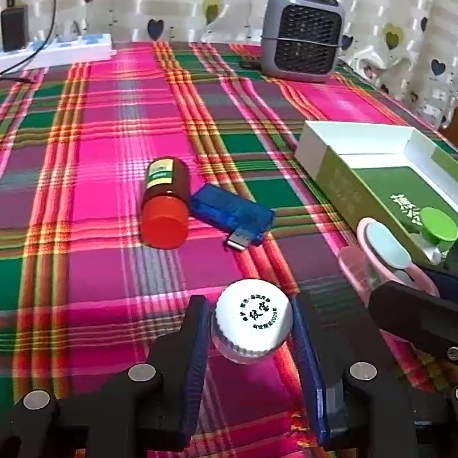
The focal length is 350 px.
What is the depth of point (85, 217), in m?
0.214
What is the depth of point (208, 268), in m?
0.202
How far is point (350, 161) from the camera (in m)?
0.317
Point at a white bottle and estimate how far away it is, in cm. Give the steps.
Position in the image: (253, 319)
Edge pixels: (248, 363), (258, 279)
Span in pixels = sqrt((258 - 248)**2 + (363 - 279)**2) = 85 px
True span ~ 2.9 cm
Depth = focal length * true span / span in pixels = 350 * 2.9 / 85 = 11.9 cm
